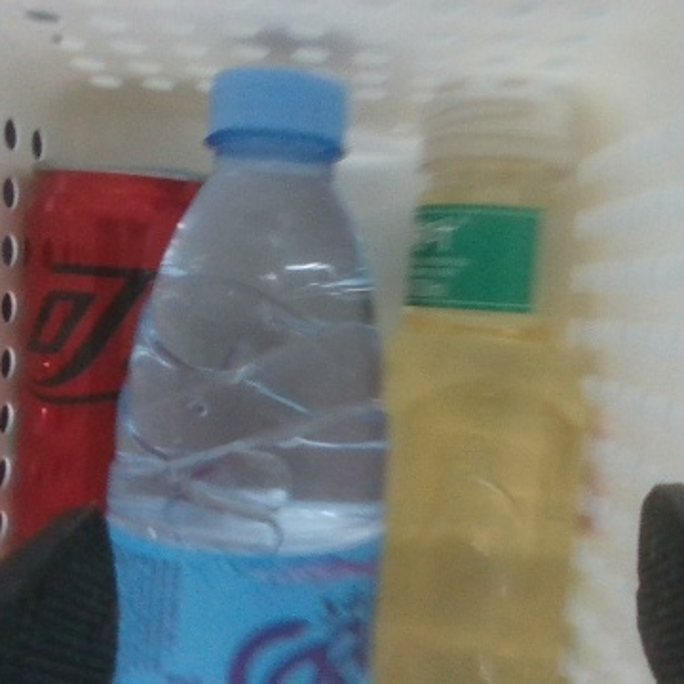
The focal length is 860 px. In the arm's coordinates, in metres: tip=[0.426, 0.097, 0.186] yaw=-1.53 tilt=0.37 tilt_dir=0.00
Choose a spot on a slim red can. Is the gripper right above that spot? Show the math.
Slim red can: pixel (75, 342)
Going straight down, the gripper lands at: (369, 473)
Offset right in the image ≈ -0.082 m
Offset up in the image ≈ 0.034 m
Image right, in the arm's axes = (cos(yaw), sin(yaw)) = (cos(-1.53), sin(-1.53)) = (0.041, -0.999)
Image up, in the arm's axes = (-sin(yaw), cos(yaw)) = (0.999, 0.041)
Move = offset right × image right + offset up × image up = -0.082 × (0.041, -0.999) + 0.034 × (0.999, 0.041) = (0.031, 0.083) m
Target = tip + move = (0.426, 0.097) + (0.031, 0.083) = (0.457, 0.180) m
Length of the move = √(0.031² + 0.083²) = 0.089 m
Lined up (within 0.02 m)? 0.089 ≥ 0.02, so no
